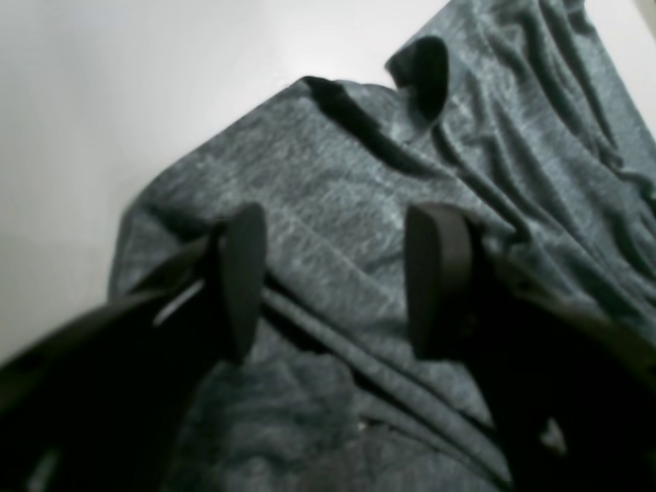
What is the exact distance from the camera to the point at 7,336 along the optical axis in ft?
0.485

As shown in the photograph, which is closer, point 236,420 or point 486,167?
point 236,420

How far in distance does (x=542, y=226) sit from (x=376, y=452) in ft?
0.672

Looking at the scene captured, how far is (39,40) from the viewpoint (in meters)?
0.164

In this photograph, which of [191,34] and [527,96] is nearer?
[191,34]

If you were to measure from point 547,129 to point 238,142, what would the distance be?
9.81 inches

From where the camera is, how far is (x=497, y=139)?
0.256 m

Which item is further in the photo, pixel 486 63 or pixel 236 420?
pixel 486 63

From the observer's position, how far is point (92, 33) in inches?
6.81

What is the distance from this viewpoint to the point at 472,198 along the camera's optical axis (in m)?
0.249

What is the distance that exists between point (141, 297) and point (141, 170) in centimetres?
12.2

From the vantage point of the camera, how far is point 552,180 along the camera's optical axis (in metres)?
0.279

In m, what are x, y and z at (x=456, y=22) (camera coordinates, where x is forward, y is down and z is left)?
(0.263, -0.159, -0.092)

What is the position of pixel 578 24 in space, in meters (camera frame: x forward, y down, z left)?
(0.328, -0.201, -0.227)

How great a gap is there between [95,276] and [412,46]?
227 millimetres

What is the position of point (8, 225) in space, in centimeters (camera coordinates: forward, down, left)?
(15.2, -0.8, 12.9)

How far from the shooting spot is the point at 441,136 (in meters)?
0.246

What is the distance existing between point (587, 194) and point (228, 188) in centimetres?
30.1

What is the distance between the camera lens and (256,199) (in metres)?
0.195

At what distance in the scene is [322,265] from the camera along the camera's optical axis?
19.3 cm

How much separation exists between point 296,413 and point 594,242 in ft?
0.946
